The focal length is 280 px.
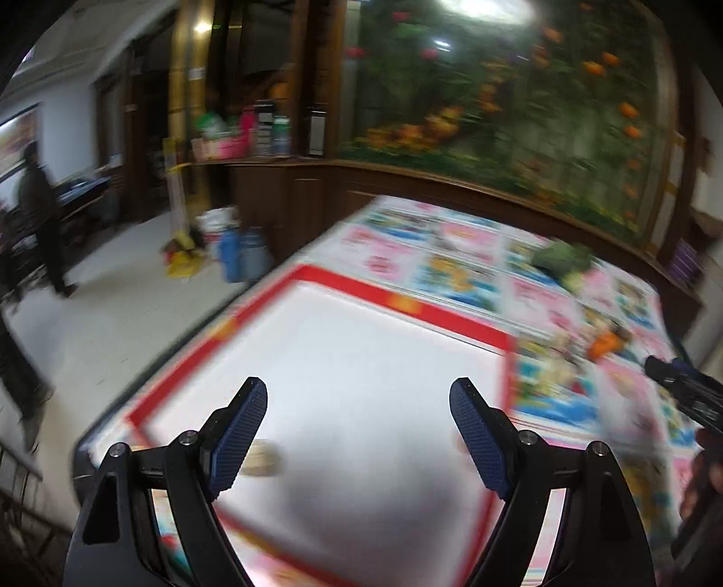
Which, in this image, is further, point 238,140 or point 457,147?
point 238,140

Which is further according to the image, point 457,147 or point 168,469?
point 457,147

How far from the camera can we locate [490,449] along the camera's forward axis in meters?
0.068

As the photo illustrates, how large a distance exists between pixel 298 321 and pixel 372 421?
0.417ft

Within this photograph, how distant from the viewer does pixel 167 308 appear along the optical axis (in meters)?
1.348

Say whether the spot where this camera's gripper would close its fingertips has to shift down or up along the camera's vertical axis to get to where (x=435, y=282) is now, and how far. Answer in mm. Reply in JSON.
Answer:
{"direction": "up", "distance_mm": 66}

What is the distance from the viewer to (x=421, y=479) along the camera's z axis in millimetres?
158

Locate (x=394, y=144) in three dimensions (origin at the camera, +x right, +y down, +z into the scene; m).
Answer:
(0.169, -0.761, 1.150)

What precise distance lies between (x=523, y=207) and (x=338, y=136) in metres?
0.943

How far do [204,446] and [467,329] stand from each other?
25.3 cm

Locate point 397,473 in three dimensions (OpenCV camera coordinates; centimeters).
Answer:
(2.6, 11.2, 16.1)

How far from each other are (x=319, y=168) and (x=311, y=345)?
126.3cm

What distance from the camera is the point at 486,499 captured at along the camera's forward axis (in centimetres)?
14.4

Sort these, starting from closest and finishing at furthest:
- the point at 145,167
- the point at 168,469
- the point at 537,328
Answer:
1. the point at 168,469
2. the point at 537,328
3. the point at 145,167

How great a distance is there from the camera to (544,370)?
246 mm

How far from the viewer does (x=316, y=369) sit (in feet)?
0.744

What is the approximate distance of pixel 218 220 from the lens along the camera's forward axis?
5.014ft

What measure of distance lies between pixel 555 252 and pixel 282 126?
150.4cm

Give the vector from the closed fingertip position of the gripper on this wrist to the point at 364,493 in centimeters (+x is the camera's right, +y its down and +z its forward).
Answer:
(0.4, 8.5, 1.8)

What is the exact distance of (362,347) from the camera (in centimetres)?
25.4

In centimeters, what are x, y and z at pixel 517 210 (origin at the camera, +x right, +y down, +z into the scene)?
(68.9, -41.4, 102.0)

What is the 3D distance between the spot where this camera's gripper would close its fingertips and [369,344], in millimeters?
127

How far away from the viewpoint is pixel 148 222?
2.435 meters

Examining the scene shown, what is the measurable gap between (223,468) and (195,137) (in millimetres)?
2030

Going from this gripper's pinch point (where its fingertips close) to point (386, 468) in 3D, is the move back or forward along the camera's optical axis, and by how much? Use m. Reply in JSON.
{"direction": "forward", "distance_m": 0.033}

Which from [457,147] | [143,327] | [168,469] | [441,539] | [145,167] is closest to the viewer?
[168,469]

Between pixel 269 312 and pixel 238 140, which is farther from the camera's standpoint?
pixel 238 140
